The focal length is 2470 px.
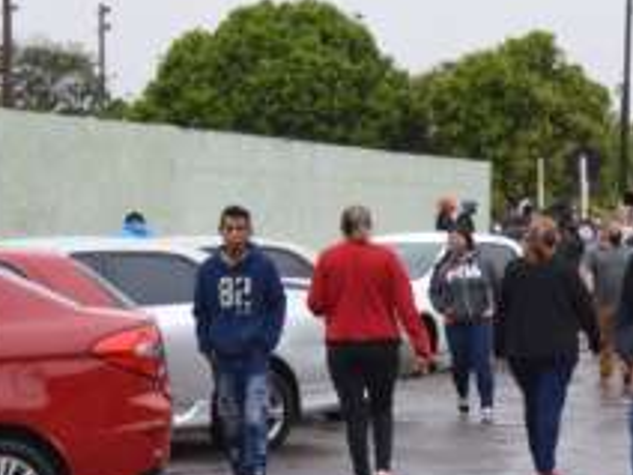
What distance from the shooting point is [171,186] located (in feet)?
123

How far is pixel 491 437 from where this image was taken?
1882cm

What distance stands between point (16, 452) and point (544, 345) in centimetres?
456

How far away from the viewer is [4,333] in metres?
12.0

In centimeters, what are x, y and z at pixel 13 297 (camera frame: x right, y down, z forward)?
(-146, 29, 1213)

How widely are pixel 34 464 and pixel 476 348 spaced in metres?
8.86

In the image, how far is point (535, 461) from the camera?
15166 mm

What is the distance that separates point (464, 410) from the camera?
829 inches

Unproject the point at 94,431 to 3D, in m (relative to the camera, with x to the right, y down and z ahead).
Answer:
(-1.08, 0.95, 12.13)

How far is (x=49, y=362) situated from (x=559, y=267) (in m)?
5.30

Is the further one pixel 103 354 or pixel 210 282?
pixel 210 282

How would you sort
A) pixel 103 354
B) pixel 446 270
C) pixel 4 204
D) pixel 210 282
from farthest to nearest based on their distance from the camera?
pixel 4 204
pixel 446 270
pixel 210 282
pixel 103 354

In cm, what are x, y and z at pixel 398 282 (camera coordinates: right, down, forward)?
(46, 25, 1399)

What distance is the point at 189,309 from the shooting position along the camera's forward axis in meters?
17.2

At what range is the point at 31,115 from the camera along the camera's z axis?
32.5 metres

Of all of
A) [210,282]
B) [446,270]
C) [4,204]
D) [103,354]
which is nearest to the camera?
[103,354]

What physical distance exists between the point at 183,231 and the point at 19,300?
25368 mm

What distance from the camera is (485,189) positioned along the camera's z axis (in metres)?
56.6

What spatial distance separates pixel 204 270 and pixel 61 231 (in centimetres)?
1925

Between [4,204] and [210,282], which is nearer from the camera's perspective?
[210,282]

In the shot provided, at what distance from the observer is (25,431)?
1199 centimetres

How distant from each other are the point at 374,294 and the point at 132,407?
2076mm
